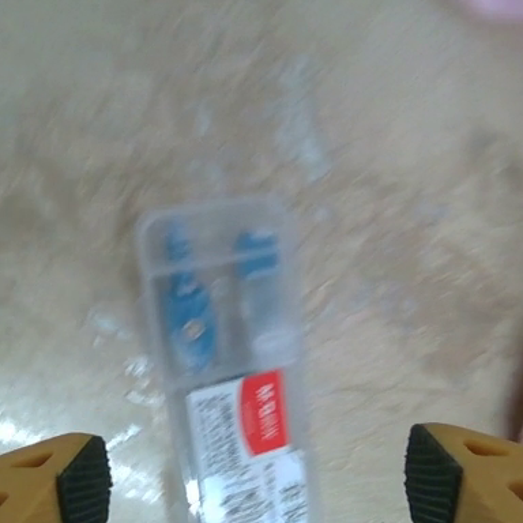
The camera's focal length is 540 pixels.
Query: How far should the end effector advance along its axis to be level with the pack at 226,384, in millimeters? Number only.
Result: 48
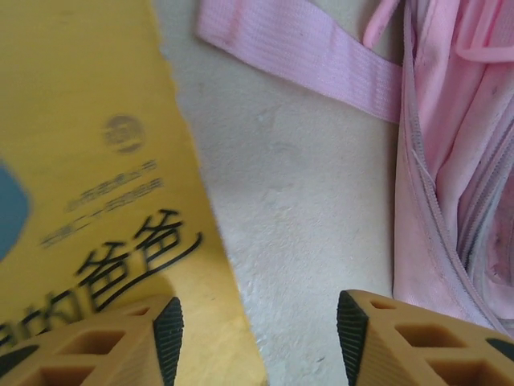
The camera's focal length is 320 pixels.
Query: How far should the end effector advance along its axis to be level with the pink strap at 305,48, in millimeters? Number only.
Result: 61
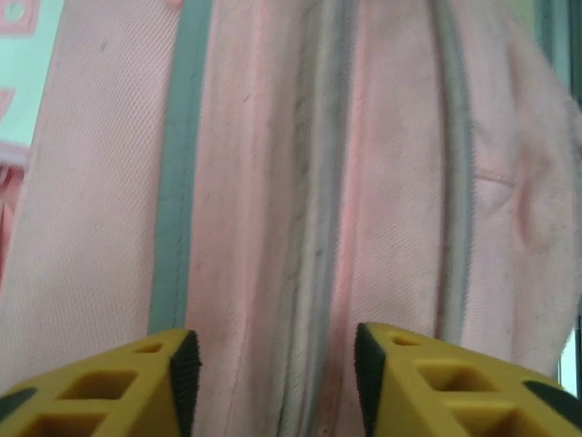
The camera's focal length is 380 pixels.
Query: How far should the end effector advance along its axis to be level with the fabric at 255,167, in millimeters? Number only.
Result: 85
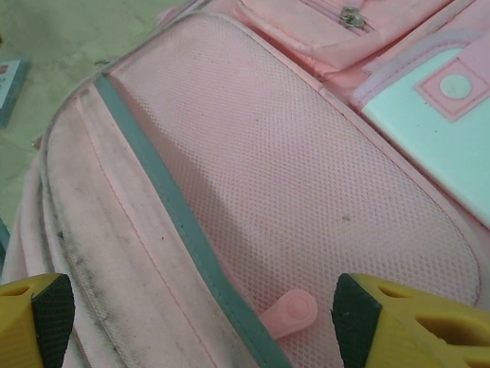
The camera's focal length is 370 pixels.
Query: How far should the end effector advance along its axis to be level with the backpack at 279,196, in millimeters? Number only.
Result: 88
